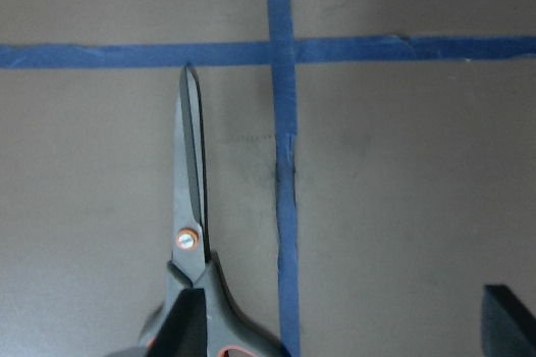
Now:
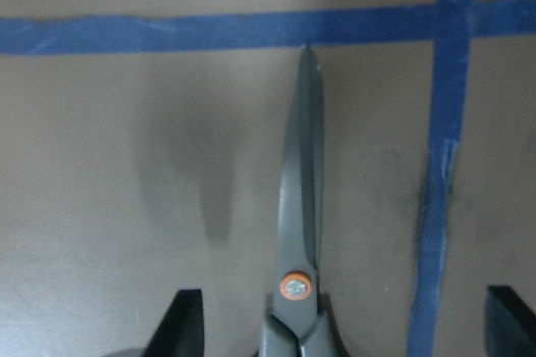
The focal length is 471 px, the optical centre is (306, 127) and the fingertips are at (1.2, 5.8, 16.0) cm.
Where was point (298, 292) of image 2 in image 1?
[188, 244]
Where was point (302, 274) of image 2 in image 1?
[191, 230]
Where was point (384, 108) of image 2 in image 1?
[243, 110]
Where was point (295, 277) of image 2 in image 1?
[185, 232]
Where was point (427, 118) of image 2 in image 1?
[272, 118]
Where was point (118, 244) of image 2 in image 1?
[64, 206]
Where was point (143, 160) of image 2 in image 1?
[80, 144]
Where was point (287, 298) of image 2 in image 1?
[181, 249]
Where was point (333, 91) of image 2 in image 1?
[208, 98]
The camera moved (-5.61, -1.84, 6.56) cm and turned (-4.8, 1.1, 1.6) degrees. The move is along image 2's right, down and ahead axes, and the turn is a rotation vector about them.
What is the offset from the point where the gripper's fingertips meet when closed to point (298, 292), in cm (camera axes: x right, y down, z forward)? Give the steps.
Same point in image 1: (188, 244)
Lens distortion: small
With the camera's turn undone = (188, 244) rotated by (4.8, -1.1, -1.6) degrees = (183, 207)
Parallax in x = 183 - 298 = -115 px
Pixels from centre = 183 - 306 = -123 px
Depth = (focal length × move right - pixels from centre × move ahead) / parallax = (471 × (-5.61) - (-123) × 6.56) / (-115) = (-2642.31 - (-806.88)) / (-115) = -1835.43 / (-115) = 16.0 cm
Right of the camera = (x - centre x) × depth / focal length = (298 - 306) × 16.0 / 471 = -0.3 cm
Down from the camera = (y - centre y) × depth / focal length = (292 - 127) × 16.0 / 471 = 5.6 cm
From the fingertips = (right, down, depth) - fingertips = (-0.3, 5.6, 16.0) - (1.2, 5.8, 16.0) = (-1.5, -0.2, 0.0) cm
If I closed now, would that point be between the fingertips? yes
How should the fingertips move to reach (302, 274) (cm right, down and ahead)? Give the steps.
Same point in image 1: (191, 230)
Lens distortion: small
With the camera's turn undone = (191, 230) rotated by (4.8, -1.1, -1.6) degrees = (186, 193)
Parallax in x = 186 - 302 = -116 px
Pixels from centre = 186 - 306 = -120 px
Depth = (focal length × move right - pixels from centre × move ahead) / parallax = (471 × (-5.61) - (-120) × 6.56) / (-116) = (-2642.31 - (-787.2)) / (-116) = -1855.11 / (-116) = 16.0 cm
Right of the camera = (x - centre x) × depth / focal length = (302 - 306) × 16.0 / 471 = -0.1 cm
Down from the camera = (y - centre y) × depth / focal length = (274 - 127) × 16.0 / 471 = 5.0 cm
From the fingertips = (right, down, depth) - fingertips = (-0.1, 5.0, 16.0) - (1.2, 5.8, 16.0) = (-1.3, -0.8, 0.0) cm
If I closed now, would that point be between the fingertips? yes
